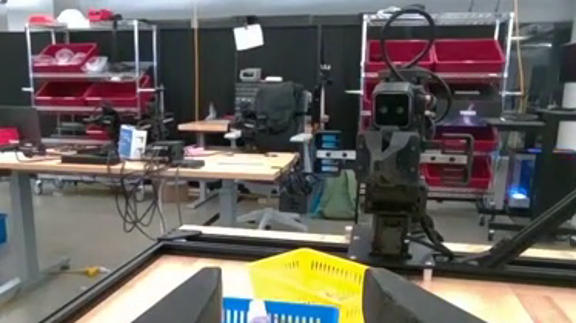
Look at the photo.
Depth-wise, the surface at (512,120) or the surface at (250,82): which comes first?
The surface at (512,120).
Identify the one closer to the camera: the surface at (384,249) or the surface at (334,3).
The surface at (384,249).
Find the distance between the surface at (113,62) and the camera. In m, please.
Roughly 5.0 m.
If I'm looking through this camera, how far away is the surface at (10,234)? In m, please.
Roughly 3.2 m.
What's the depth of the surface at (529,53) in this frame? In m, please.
Roughly 4.8 m.
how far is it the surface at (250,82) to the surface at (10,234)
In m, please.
Roughly 2.7 m.
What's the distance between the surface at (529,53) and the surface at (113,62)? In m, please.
Roughly 3.9 m.
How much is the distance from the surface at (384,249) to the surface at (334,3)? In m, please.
Roughly 4.7 m.
